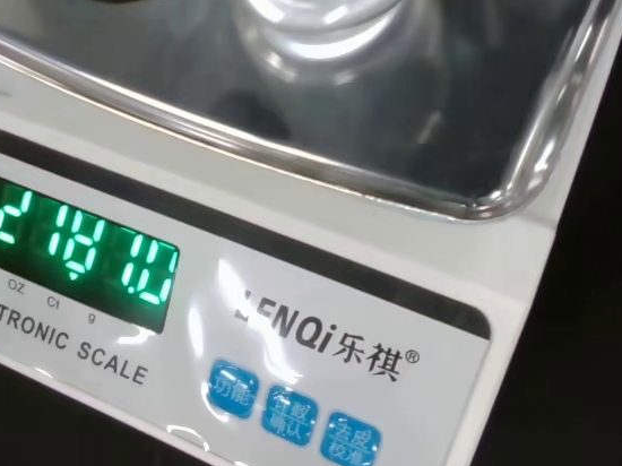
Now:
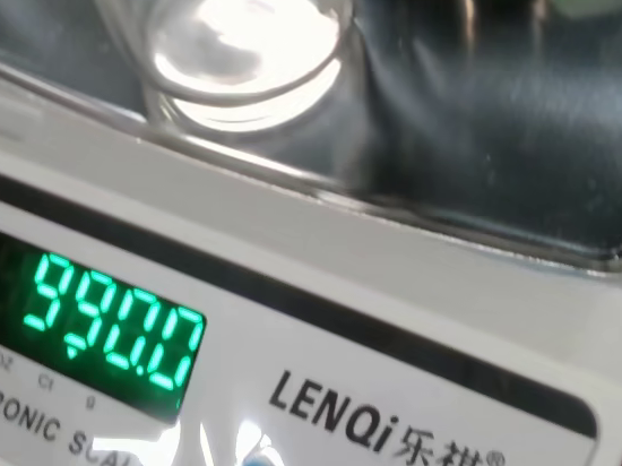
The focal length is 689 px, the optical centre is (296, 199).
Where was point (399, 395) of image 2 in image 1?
[337, 308]
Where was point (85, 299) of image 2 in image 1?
[80, 231]
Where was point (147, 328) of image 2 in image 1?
[134, 255]
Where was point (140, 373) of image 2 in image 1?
[131, 292]
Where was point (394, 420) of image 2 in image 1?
[333, 327]
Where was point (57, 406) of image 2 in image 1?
[64, 321]
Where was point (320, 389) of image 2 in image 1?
[274, 305]
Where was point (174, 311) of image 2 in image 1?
[155, 241]
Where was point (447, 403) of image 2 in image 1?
[374, 313]
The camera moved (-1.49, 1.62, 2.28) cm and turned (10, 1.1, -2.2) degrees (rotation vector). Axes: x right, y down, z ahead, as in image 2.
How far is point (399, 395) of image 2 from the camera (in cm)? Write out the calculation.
In image 1: (337, 308)
Lens distortion: small
Corrected for the turn = (337, 308) rotated by (-10, -1.1, 2.2) degrees = (318, 437)
Disparity in x = 318 − 399 = -81 px
Pixels from centre = 318 − 296 = 22 px
Depth = (focal length × move right − pixels from centre × move ahead) / disparity = (689 × (-1.49) − 22 × 2.28) / (-81) = (-1026.61 − 50.16) / (-81) = -1076.77 / (-81) = 13.3 cm
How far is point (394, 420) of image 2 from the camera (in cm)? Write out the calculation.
In image 1: (333, 327)
Lens distortion: small
Corrected for the turn = (333, 327) rotated by (-10, -1.1, 2.2) degrees = (314, 458)
Disparity in x = 314 − 394 = -80 px
Pixels from centre = 314 − 296 = 18 px
Depth = (focal length × move right − pixels from centre × move ahead) / disparity = (689 × (-1.49) − 18 × 2.28) / (-80) = (-1026.61 − 41.04) / (-80) = -1067.65 / (-80) = 13.3 cm
